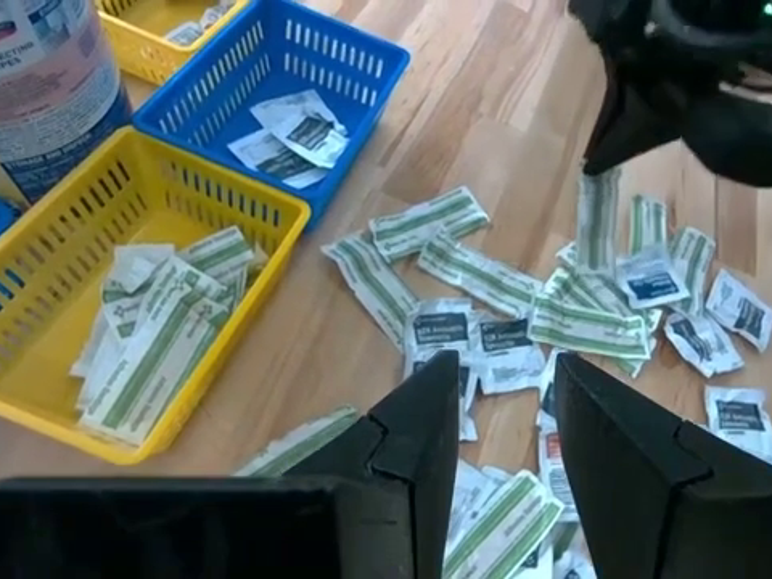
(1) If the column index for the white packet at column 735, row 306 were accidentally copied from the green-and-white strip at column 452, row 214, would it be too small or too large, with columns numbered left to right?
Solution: too small
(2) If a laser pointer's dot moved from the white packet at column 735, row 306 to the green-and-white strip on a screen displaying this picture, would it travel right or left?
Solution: left
